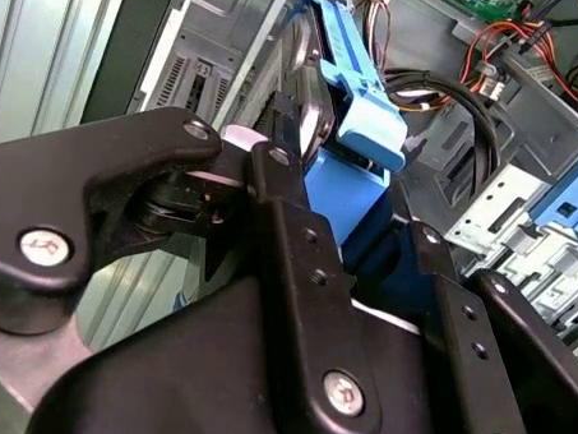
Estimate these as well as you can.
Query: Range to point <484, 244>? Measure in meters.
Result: 0.317 m.
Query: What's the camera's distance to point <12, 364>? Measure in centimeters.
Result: 6.2 cm.
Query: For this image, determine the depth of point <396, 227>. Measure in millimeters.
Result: 131 mm.
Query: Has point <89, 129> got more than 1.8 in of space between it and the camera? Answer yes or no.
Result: Yes.
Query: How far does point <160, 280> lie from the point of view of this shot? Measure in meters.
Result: 0.552 m.
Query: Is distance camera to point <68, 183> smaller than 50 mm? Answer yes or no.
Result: No.
